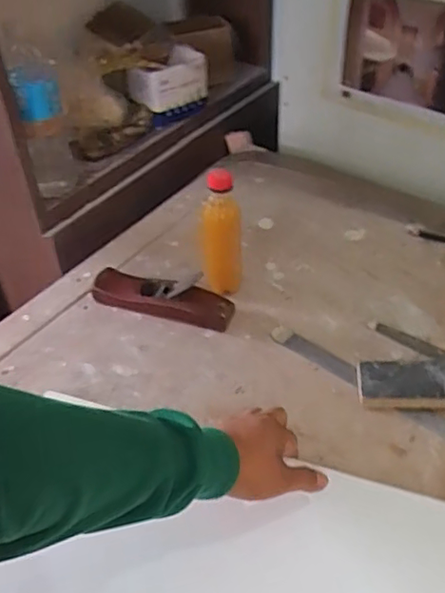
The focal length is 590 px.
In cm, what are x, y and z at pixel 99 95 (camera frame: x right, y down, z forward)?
(-21.3, -35.0, 106.3)

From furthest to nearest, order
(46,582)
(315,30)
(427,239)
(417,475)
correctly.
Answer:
(315,30) → (427,239) → (417,475) → (46,582)

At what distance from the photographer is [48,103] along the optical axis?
86.3 centimetres

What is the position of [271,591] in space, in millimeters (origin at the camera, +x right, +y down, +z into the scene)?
(44, 265, 521)

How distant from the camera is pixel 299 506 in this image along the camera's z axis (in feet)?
1.861

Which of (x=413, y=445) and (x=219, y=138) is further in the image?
(x=219, y=138)

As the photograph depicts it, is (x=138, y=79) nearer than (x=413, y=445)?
No

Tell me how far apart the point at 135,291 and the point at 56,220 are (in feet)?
0.811

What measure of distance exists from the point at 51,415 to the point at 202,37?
1001 mm

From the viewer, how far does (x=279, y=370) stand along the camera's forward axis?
2.361ft

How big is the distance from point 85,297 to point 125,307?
0.202 feet

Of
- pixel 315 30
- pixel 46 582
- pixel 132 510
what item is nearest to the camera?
pixel 132 510

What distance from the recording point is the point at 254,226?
94.6cm

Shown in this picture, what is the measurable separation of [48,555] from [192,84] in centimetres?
84.0

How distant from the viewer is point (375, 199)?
39.91 inches

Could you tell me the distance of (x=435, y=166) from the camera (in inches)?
39.11

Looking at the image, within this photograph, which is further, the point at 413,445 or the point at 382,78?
the point at 382,78

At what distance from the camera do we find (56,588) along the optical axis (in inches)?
20.67

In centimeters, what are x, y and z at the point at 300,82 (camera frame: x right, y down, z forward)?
(14.3, -38.8, 108.0)

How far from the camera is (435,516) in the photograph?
54.4cm

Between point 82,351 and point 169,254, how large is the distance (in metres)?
0.214

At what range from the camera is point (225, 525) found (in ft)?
1.841

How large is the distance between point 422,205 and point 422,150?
93 millimetres
